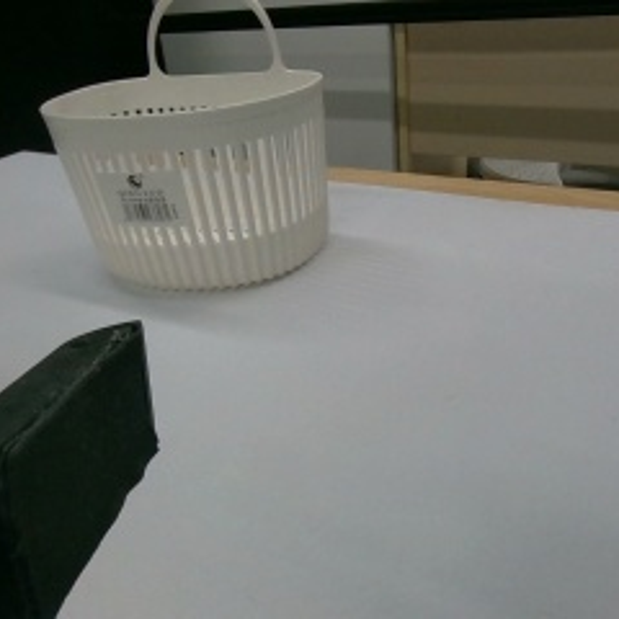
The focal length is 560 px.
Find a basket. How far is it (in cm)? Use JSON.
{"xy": [189, 148], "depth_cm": 27.1}
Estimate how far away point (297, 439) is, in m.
0.214
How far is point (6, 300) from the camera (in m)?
0.333
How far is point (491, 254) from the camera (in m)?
0.334
